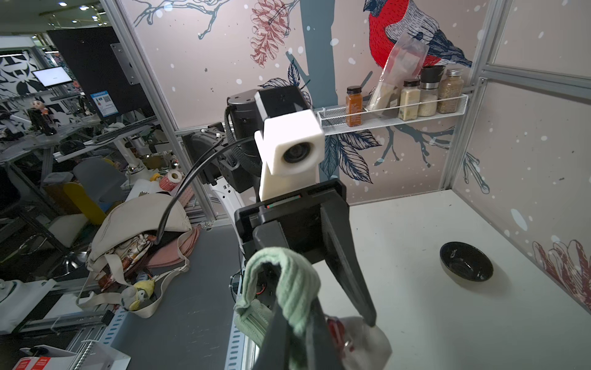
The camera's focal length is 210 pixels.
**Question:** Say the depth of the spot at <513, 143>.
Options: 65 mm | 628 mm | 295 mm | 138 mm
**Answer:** 628 mm

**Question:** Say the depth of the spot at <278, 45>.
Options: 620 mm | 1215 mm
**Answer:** 620 mm

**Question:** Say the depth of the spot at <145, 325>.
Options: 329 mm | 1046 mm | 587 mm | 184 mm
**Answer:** 587 mm

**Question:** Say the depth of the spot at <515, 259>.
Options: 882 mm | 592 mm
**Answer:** 592 mm

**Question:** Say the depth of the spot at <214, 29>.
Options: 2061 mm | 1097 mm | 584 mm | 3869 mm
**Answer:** 584 mm

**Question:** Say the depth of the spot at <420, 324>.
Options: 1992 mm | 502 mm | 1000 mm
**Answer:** 502 mm

